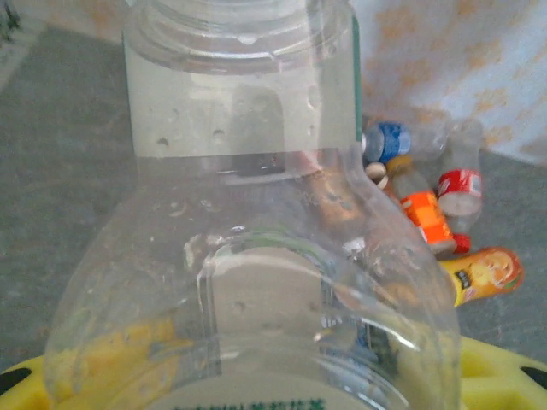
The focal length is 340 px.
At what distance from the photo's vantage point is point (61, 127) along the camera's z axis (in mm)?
445

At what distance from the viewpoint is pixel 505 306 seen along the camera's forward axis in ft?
1.612

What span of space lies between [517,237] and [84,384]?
26.51 inches

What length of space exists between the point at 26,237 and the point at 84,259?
0.233 ft

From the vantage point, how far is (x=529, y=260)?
0.544 meters

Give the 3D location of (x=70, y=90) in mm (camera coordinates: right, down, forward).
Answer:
(-283, -164, 474)

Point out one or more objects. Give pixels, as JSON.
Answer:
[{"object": "clear bottle", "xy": [249, 214]}]

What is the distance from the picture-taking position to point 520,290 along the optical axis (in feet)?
1.679

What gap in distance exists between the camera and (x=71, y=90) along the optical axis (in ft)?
1.557

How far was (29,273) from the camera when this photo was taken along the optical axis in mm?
358

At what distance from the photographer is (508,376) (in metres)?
0.058

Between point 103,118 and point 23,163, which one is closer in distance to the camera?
point 23,163

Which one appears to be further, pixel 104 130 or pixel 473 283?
pixel 104 130

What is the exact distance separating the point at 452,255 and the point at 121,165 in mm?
466

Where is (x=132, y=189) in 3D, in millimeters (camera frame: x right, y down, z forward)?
(-175, -21, 431)

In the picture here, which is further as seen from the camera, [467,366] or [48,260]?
[48,260]

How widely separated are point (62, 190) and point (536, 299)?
69.0 cm

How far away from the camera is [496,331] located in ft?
1.535
